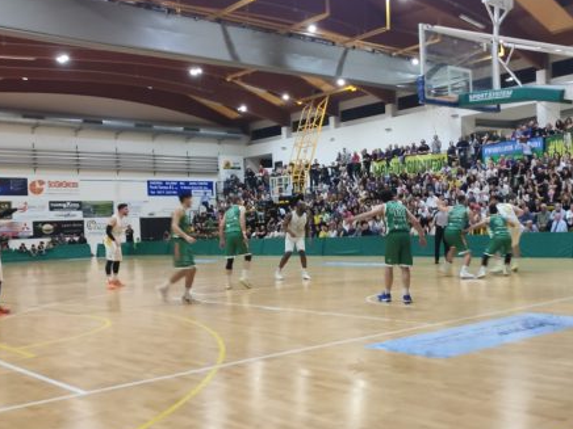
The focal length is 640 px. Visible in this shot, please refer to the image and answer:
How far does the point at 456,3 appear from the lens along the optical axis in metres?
19.6

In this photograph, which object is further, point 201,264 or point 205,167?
point 205,167

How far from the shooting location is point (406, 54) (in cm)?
2320

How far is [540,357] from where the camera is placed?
557cm

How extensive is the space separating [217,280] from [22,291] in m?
4.53

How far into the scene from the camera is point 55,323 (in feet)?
30.7

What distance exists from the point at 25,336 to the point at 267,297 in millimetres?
4470

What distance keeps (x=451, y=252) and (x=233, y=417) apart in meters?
10.9

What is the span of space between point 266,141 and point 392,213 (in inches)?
1270

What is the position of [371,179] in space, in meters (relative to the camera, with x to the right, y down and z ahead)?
(3.94, -1.63, 29.59)

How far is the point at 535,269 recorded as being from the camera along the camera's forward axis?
584 inches

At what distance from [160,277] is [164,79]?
592 inches

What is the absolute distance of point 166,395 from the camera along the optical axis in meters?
4.87

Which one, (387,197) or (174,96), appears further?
(174,96)

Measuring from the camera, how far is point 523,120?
30710mm

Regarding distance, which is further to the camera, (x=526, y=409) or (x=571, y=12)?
(x=571, y=12)

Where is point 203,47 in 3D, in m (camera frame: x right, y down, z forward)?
(-2.34, -4.68, 18.16)

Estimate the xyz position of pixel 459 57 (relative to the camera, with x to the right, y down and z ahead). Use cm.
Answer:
(331, -301, 1227)

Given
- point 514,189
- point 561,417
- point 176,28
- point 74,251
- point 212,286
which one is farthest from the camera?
point 74,251

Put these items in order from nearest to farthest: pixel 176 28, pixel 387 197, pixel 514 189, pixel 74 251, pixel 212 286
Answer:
pixel 387 197 < pixel 212 286 < pixel 176 28 < pixel 514 189 < pixel 74 251

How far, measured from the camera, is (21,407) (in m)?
4.74

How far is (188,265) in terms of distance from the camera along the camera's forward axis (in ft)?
35.3

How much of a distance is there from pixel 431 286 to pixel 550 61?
18515 millimetres
